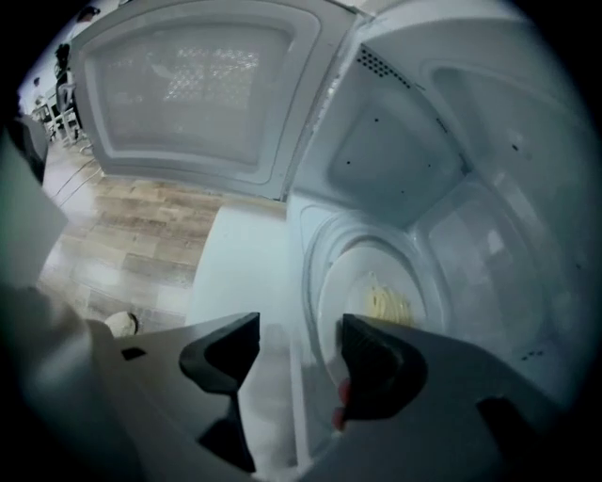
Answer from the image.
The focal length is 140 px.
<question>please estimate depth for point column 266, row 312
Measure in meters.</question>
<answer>0.138 meters</answer>
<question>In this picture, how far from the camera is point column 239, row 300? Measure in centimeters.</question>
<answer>13.7 centimeters</answer>
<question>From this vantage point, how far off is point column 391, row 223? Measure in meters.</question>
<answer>0.230 meters</answer>
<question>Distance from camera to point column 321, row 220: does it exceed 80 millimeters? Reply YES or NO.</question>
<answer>YES</answer>
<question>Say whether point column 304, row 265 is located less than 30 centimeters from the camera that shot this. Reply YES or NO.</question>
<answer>YES</answer>
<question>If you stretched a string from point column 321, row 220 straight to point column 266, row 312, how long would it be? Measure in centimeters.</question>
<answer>11.9 centimeters</answer>
